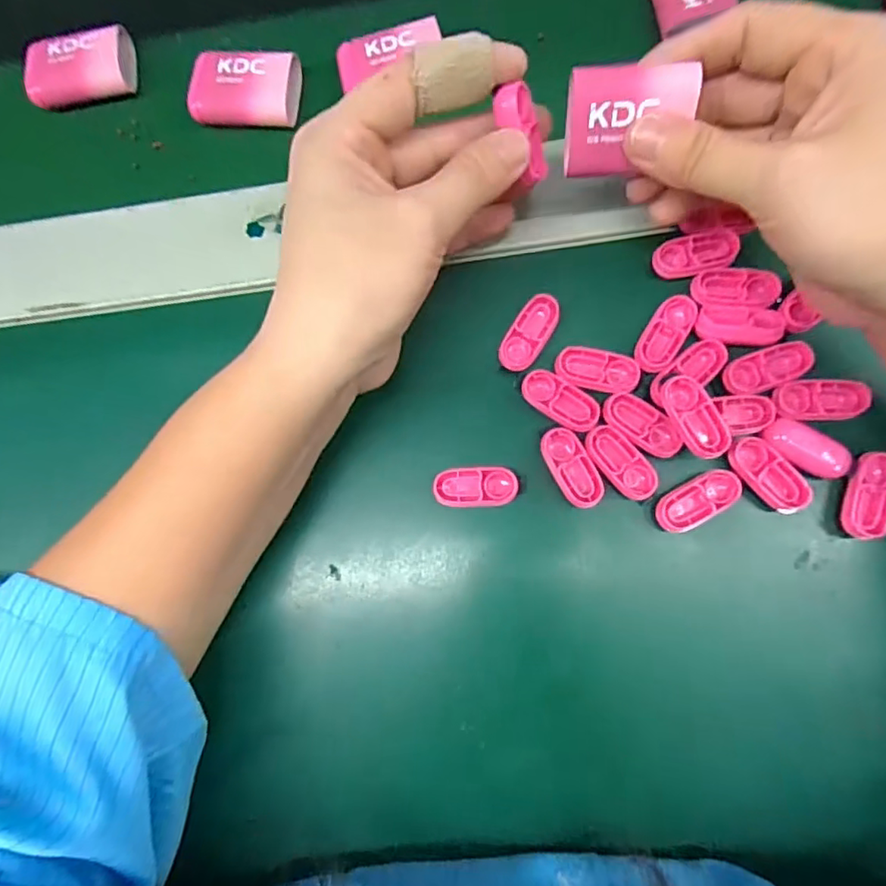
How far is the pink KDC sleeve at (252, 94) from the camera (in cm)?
27.0
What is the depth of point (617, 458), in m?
0.225
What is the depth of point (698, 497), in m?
0.222
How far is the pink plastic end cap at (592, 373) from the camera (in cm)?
23.3
